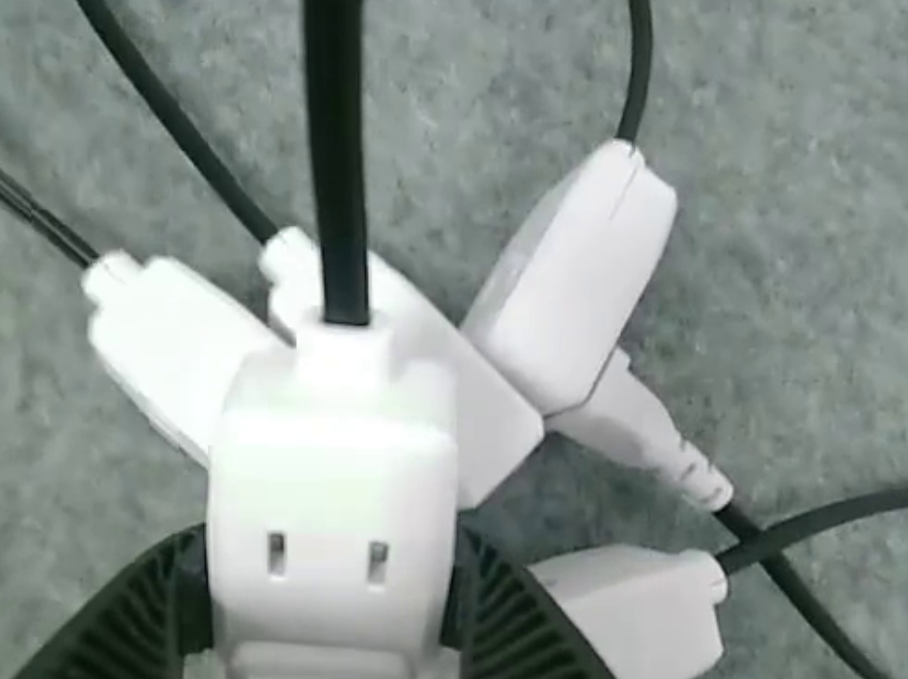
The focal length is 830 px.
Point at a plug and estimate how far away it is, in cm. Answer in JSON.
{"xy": [174, 337], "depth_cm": 13.2}
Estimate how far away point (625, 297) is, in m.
0.156
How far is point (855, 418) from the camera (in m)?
0.195
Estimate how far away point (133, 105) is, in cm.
16.6
